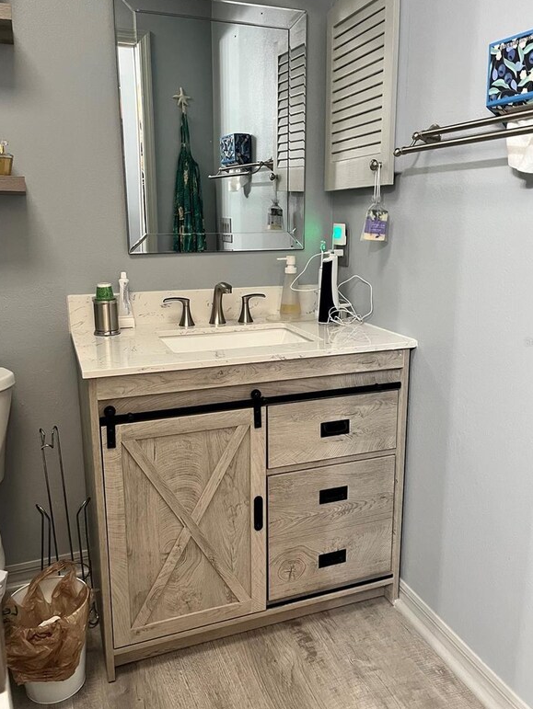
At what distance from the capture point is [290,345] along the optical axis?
1847mm

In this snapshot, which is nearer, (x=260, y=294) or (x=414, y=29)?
(x=414, y=29)

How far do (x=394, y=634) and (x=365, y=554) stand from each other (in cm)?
25

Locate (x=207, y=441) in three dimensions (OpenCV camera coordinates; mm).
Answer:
(-164, 244, 1702)

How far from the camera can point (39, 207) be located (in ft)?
6.34

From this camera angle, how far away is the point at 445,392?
175cm

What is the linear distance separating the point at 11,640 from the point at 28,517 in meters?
0.61

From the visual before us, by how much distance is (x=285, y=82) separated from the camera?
84.7 inches

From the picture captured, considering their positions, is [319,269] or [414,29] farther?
[319,269]

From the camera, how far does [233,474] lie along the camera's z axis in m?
1.75

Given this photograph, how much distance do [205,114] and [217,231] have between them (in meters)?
0.39

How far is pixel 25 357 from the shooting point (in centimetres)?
201

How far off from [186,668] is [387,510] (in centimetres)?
77

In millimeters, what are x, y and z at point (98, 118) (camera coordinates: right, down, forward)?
(-542, -762, 1942)

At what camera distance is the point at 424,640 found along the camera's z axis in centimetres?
189

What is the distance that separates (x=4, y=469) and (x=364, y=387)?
121 centimetres

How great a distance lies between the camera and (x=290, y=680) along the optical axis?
175 centimetres

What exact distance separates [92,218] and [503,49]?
4.29ft

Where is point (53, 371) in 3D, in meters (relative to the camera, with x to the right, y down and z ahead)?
(-0.72, 0.06, 2.05)

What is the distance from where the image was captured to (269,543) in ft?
6.05
